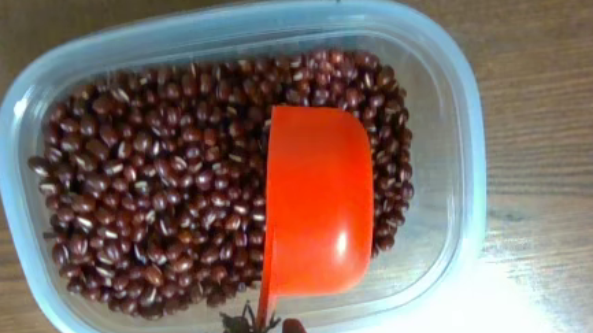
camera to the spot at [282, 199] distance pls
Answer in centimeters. I'd estimate 12.5 cm.
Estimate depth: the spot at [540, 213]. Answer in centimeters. 23.2 cm.
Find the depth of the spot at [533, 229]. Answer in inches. 9.2 in, roughly.
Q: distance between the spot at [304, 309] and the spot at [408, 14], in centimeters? Roughly 10.9 cm.
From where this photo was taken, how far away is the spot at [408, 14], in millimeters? It's about 140 mm away.
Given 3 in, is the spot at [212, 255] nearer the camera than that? No.
